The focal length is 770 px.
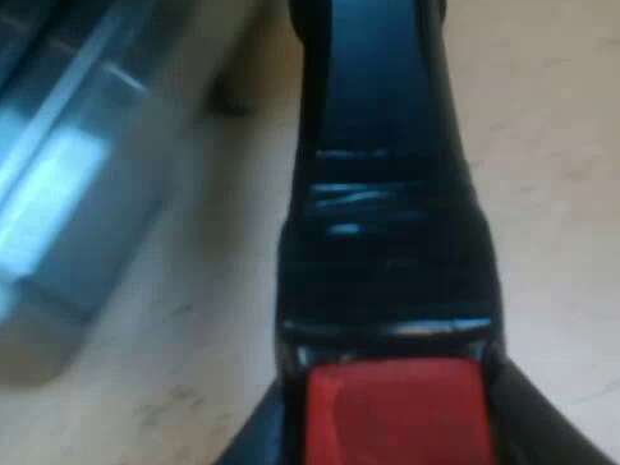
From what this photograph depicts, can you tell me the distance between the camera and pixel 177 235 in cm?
25.4

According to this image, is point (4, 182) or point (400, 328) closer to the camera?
point (400, 328)

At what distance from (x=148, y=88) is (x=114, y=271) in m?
0.061

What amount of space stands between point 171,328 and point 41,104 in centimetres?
8.1

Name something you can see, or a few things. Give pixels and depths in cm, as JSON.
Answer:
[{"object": "handle", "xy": [380, 171], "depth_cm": 11.0}]

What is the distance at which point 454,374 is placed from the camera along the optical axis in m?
0.095

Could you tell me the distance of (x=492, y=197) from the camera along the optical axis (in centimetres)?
26.7

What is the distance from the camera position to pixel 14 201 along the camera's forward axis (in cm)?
19.4

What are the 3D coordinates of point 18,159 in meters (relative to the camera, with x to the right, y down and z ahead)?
(-0.071, -0.018, 0.196)

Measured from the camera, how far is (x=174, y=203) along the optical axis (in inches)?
10.11

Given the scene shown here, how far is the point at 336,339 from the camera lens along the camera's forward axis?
9.8 centimetres

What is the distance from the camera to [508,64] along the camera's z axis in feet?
0.926

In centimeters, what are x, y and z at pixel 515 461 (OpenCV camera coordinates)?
(2.3, 2.6, 8.6)

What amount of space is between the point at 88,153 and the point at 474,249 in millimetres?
127

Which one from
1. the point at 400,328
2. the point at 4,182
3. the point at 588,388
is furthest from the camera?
the point at 588,388

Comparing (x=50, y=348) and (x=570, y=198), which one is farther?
(x=570, y=198)

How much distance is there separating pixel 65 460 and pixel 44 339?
0.043m

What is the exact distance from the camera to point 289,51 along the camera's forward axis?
10.87 inches
